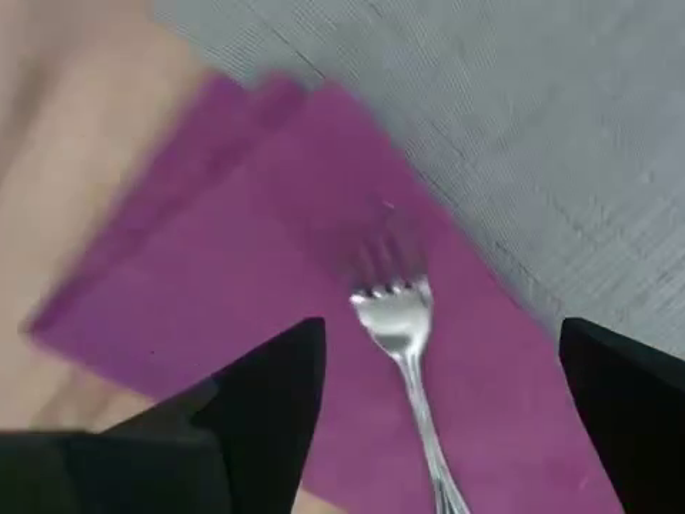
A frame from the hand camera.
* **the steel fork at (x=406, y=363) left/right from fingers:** 1 centimeter to the left
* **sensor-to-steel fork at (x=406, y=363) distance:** 18 centimeters
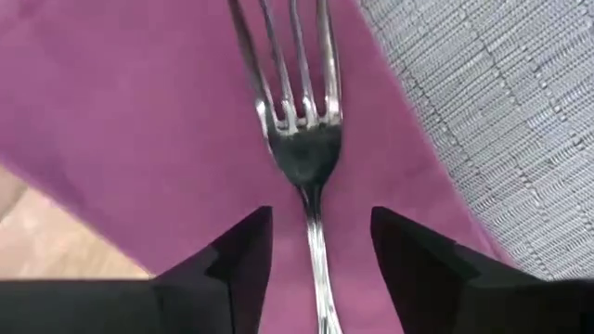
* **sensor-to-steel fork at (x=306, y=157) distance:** 11 centimeters
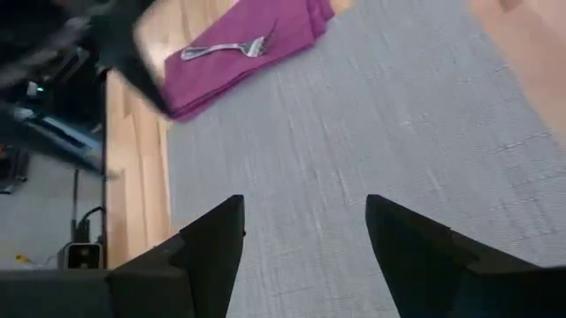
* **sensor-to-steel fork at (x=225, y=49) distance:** 36 centimeters
